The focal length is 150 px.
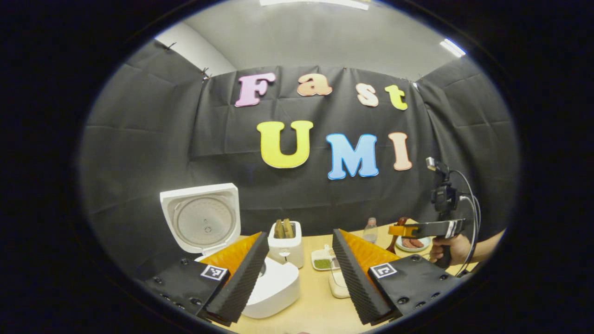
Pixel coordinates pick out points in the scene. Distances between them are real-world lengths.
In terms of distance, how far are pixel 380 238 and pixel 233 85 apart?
1571 millimetres

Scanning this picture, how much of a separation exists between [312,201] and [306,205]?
0.052 m

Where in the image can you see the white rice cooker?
(274, 290)

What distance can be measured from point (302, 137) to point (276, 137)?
0.536 feet

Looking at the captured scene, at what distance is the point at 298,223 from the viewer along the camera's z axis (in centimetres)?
68.8

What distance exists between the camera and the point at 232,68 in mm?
1859

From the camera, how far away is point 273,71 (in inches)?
36.03

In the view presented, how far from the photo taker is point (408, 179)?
0.915 m

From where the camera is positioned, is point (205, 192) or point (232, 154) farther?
point (232, 154)

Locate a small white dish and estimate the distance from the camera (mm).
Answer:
(321, 262), 550 mm

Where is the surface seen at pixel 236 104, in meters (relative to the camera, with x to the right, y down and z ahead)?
(-0.449, -0.536, 0.911)

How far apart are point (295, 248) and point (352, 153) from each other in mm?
740

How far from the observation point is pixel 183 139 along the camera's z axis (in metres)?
0.770

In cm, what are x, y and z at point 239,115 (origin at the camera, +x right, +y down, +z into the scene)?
(-41.1, -42.5, 90.7)

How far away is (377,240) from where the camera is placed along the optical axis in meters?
0.673

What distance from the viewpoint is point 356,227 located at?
933 millimetres

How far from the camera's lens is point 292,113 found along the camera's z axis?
0.925 meters

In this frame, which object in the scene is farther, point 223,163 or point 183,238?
point 223,163
